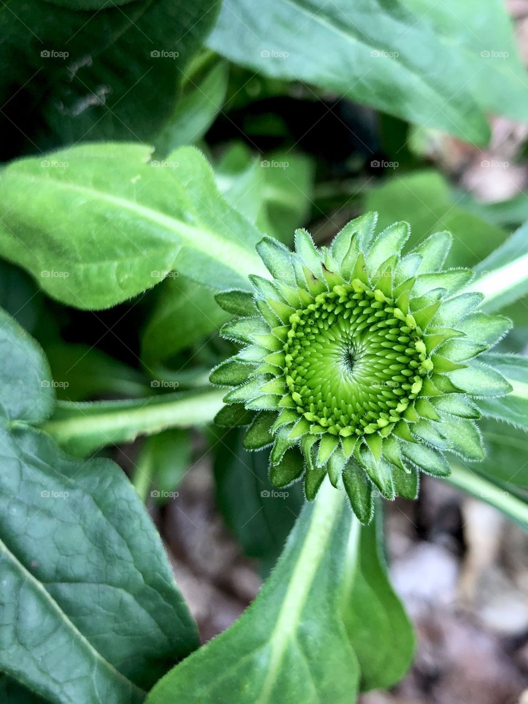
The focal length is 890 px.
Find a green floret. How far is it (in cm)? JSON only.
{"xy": [358, 361], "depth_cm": 12.5}
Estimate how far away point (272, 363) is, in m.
0.125
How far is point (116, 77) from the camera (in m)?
0.158
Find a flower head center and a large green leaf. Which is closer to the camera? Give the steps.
Flower head center: pixel (352, 361), depth ~ 12.6 cm
Large green leaf: pixel (375, 611), depth ~ 15.6 cm
Comparison: 12.6 < 15.6
Closer: flower head center
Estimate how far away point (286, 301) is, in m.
0.127
